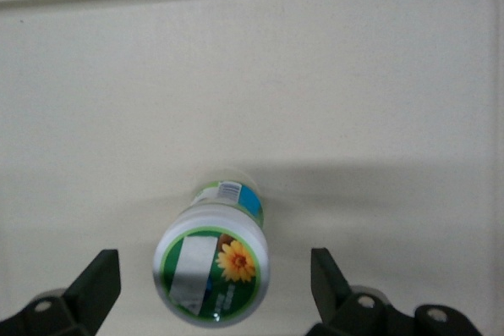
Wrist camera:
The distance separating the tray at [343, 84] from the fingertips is fourteen centimetres.
